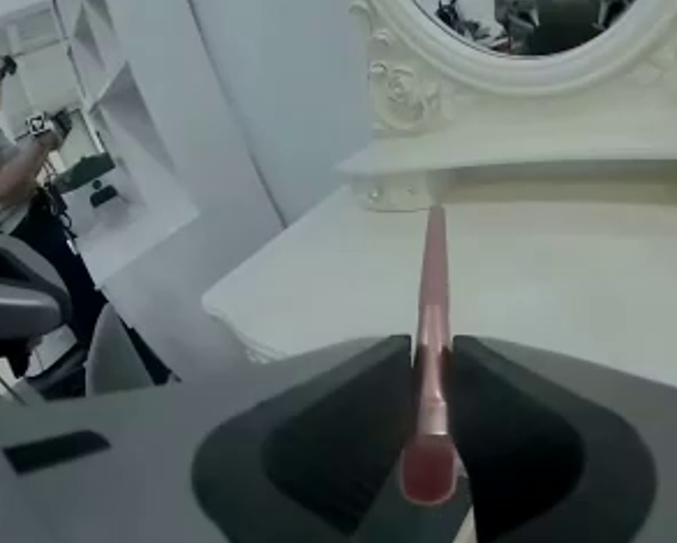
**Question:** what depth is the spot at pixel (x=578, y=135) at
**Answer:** 34.9cm

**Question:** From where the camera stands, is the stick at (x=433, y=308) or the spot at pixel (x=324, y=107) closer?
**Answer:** the stick at (x=433, y=308)

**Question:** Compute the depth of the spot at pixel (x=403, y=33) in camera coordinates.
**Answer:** 46.5cm

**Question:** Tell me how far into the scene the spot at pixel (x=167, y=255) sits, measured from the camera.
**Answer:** 108.2cm

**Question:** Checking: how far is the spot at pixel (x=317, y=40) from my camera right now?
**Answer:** 67.4cm

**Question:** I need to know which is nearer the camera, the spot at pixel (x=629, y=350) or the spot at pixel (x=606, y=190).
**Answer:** the spot at pixel (x=629, y=350)

